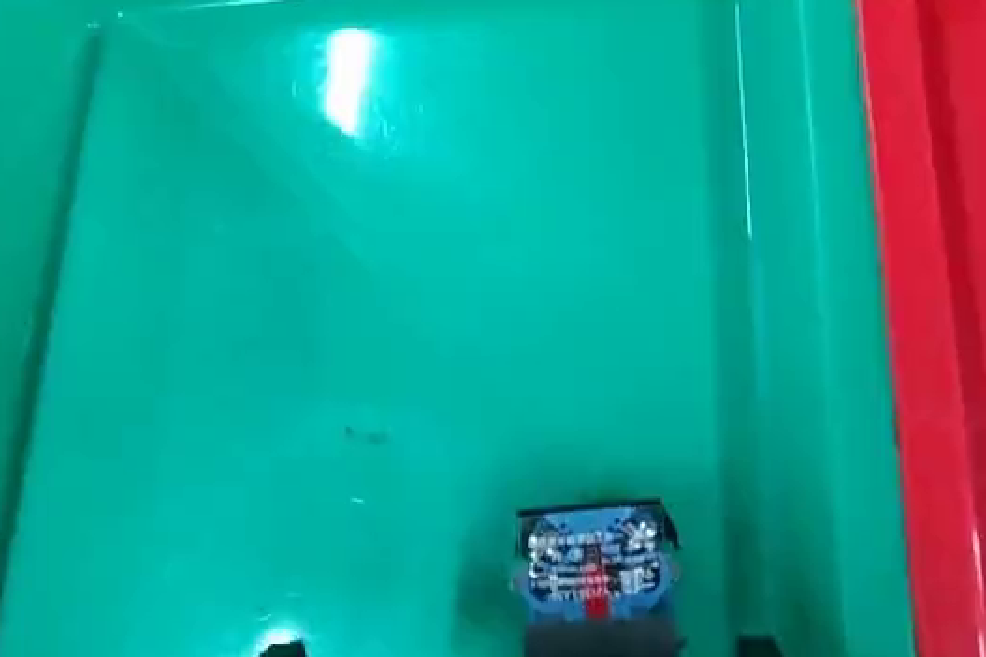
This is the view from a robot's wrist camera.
the move, not forward, that aims the claw at the green tray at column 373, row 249? No need to be exact. Reply in plain English. It needs 50 mm to the left and 90 mm up.
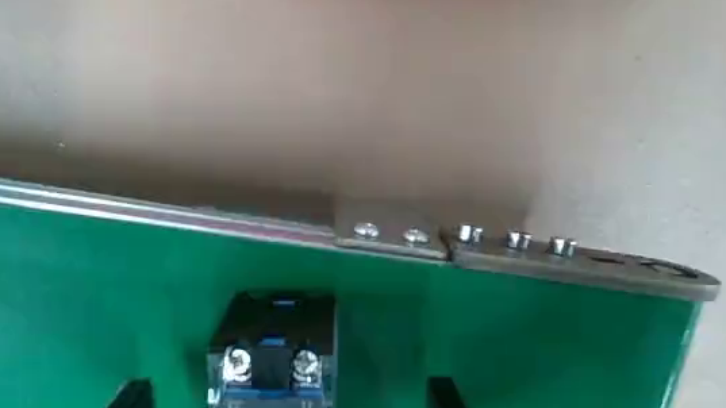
the move, not forward, that aims the claw at the green tray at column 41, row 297? No need to be exact. Reply in plain English. It needs 80 mm to the left and 25 mm up.
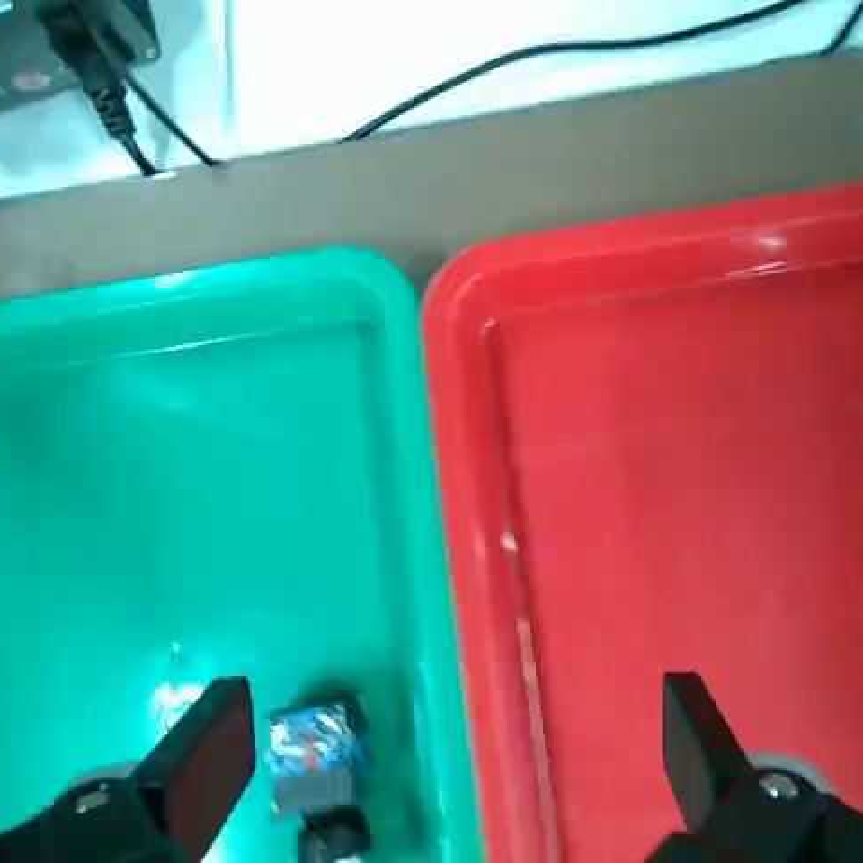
the move, not forward, that aims the claw at the green tray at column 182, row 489? No need to be exact. Reply in plain English. It needs 142 mm to the left and 9 mm up.
